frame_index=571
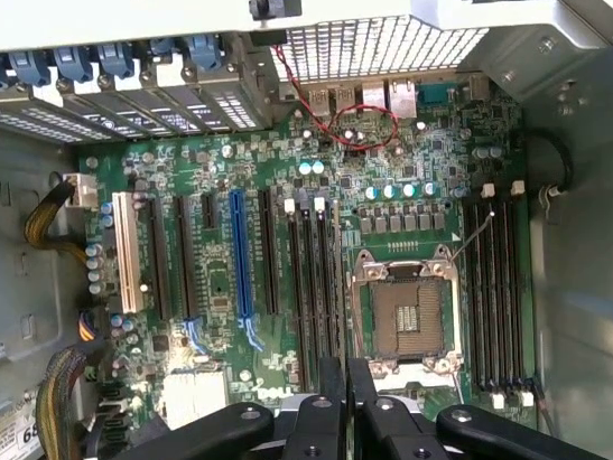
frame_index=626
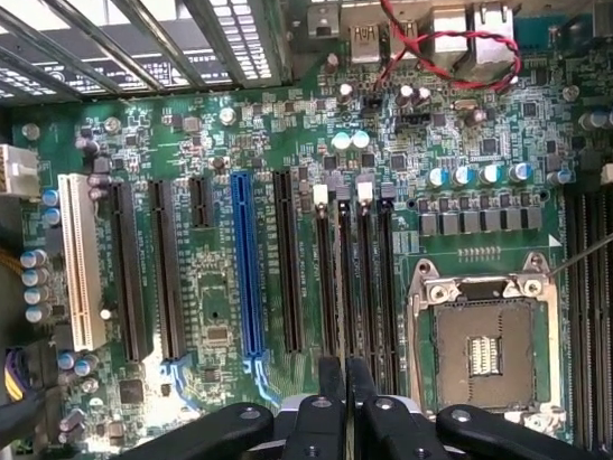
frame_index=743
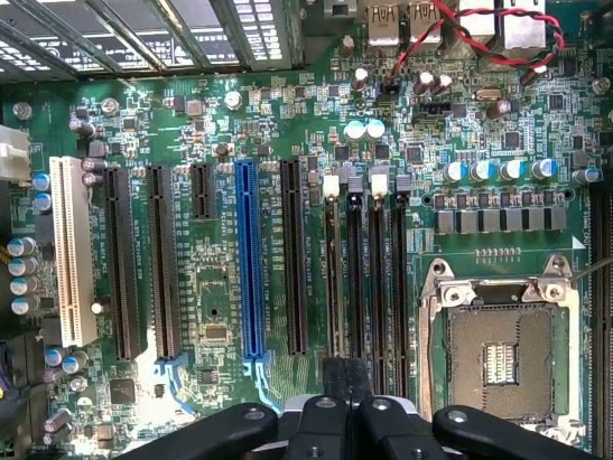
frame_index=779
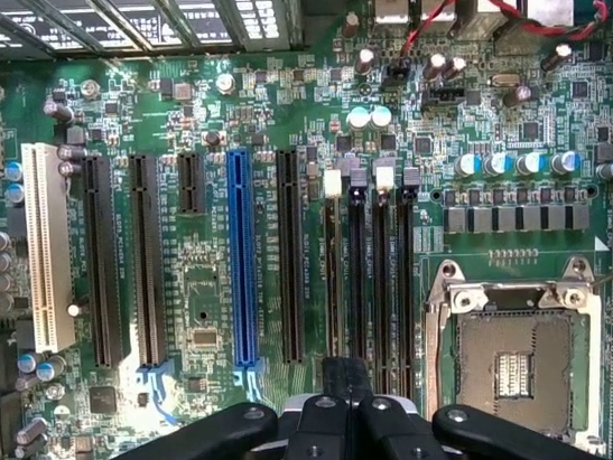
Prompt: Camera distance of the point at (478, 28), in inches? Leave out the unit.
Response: 6.9

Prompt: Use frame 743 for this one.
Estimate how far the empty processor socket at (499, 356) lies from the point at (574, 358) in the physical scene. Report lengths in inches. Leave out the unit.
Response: 1.4

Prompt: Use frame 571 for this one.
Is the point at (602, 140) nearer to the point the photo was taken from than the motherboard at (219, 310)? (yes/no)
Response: Yes

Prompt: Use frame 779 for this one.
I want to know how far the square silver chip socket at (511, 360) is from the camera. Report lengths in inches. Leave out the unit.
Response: 7.4

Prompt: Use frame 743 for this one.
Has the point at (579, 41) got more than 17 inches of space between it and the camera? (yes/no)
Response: No

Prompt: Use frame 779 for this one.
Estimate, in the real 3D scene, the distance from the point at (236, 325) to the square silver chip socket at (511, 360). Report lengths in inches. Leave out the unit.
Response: 4.7

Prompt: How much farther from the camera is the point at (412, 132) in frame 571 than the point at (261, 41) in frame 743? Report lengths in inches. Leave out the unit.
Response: 5.5

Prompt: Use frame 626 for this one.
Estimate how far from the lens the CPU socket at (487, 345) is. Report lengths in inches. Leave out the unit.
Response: 8.7

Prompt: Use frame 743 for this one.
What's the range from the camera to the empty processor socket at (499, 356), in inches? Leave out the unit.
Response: 8.1

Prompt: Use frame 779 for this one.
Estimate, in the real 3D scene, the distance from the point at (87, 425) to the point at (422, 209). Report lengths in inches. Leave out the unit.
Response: 7.1

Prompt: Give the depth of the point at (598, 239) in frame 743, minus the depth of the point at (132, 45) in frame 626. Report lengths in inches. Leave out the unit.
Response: 1.3

